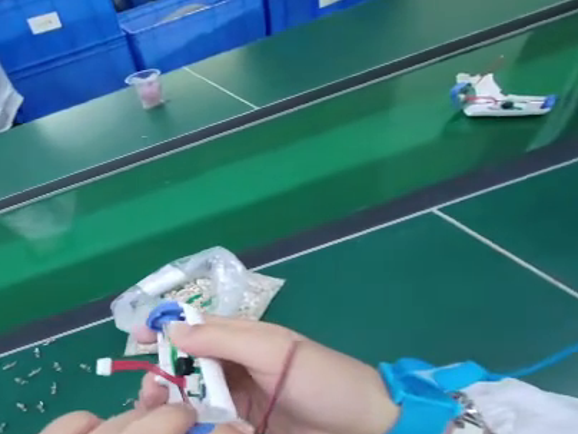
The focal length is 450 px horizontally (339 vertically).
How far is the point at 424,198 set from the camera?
2.024ft

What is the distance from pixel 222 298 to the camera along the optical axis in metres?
0.408

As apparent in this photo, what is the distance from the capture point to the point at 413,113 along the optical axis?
31.19 inches

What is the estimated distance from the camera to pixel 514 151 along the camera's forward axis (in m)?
0.685

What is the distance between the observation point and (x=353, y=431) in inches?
7.72

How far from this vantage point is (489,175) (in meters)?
0.645
